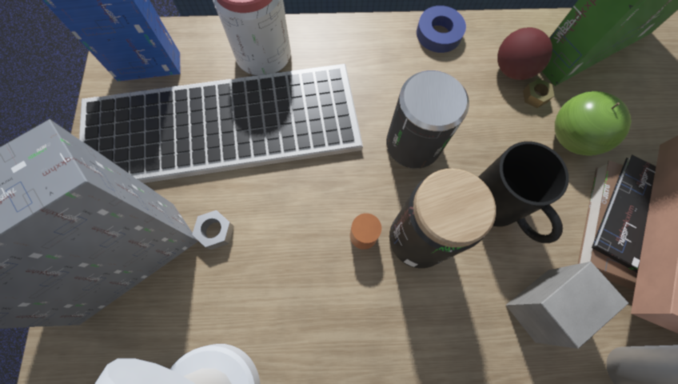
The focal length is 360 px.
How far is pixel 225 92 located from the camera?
48.4 cm

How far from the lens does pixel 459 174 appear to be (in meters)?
0.314

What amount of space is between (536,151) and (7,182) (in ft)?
1.510

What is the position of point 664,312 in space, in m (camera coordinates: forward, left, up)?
(0.347, -0.312, -0.116)

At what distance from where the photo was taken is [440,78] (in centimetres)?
38.7

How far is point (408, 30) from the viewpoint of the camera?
54.3 cm

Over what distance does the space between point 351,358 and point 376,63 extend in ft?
1.283

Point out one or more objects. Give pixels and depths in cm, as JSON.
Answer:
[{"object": "mug", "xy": [529, 182], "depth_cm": 43.5}, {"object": "jar", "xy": [442, 218], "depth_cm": 30.1}, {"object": "nut", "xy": [206, 223], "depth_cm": 43.3}]

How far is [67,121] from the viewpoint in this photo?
1.477 m

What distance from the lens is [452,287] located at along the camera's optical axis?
42.4cm

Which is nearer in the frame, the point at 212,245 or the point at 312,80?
the point at 212,245

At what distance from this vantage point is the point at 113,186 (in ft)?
0.926

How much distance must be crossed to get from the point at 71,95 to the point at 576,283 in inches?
72.84

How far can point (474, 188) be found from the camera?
31.0 cm

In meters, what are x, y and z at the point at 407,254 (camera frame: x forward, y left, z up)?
(0.387, -0.073, -0.067)

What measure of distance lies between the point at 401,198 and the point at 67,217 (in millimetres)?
339

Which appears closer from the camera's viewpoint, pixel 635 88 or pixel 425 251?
pixel 425 251

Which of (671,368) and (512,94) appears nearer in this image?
(671,368)
